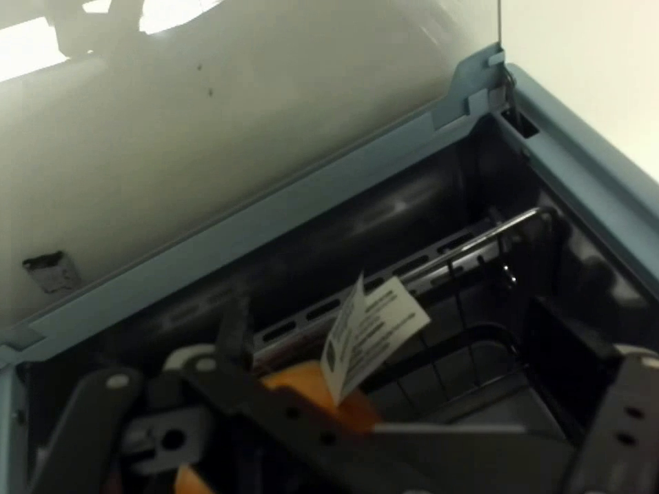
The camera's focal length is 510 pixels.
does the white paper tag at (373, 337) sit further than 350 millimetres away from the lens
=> no
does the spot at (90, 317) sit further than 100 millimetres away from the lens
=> yes
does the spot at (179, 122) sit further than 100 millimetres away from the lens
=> yes
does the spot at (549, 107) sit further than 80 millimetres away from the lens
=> yes
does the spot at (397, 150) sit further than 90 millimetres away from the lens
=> yes
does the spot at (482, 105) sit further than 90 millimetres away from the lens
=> yes
